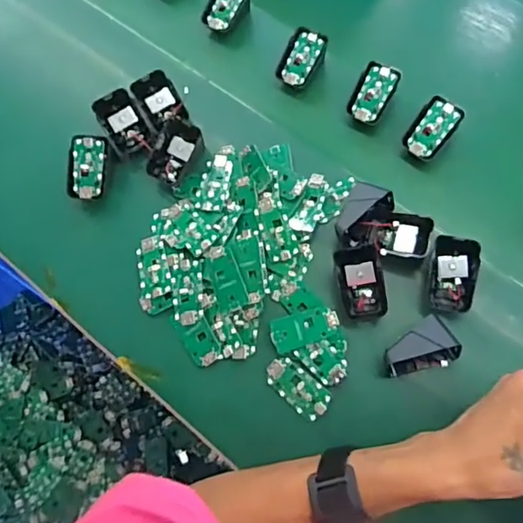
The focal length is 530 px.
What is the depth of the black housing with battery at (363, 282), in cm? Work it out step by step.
Endpoints: (355, 247), (368, 320)
Actual size ≈ 7.2 cm
Size in the image = sqrt((368 - 355)^2 + (320 - 247)^2) = 74 px
Depth = focal length * actual size / size in the image = 530 * 7.2 / 74 = 51.6 cm
